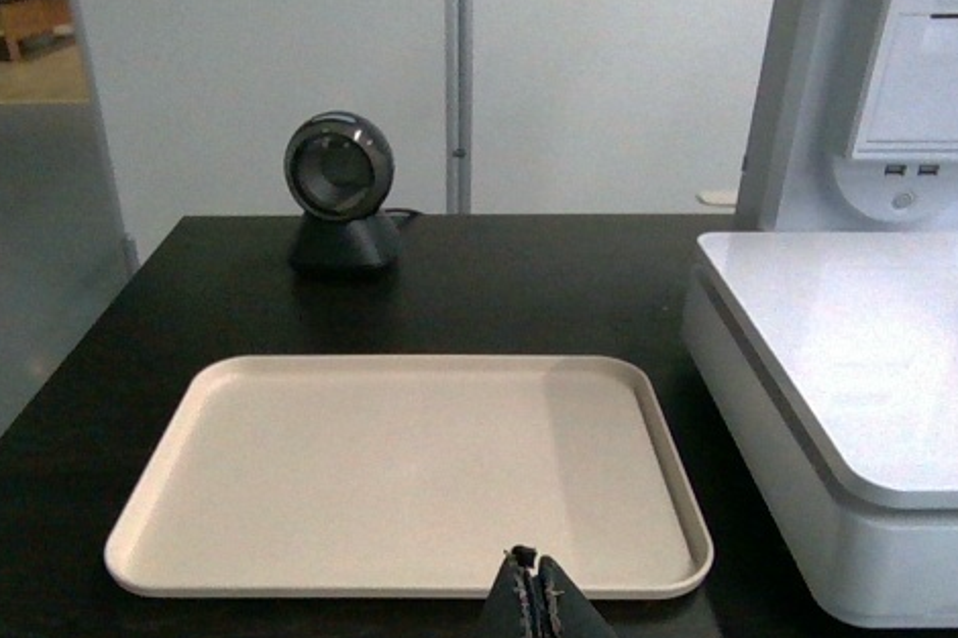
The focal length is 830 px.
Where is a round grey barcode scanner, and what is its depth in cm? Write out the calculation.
Location: (337, 155)
Opposite edges: (336, 112), (346, 275)
Span in the image = sqrt((346 - 336)**2 + (275 - 112)**2) = 163 px
Real span ~ 13.5 cm
Depth = focal length * real span / span in the image = 830 * 13.5 / 163 = 68.7 cm
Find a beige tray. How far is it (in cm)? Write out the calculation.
Location: (304, 473)
Opposite edges: (144, 475), (684, 477)
Span in the image = sqrt((684 - 144)**2 + (477 - 475)**2) = 540 px
Real span ~ 30.1 cm
Depth = focal length * real span / span in the image = 830 * 30.1 / 540 = 46.3 cm
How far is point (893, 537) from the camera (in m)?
0.334
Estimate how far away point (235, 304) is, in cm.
67.5
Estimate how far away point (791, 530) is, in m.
0.389
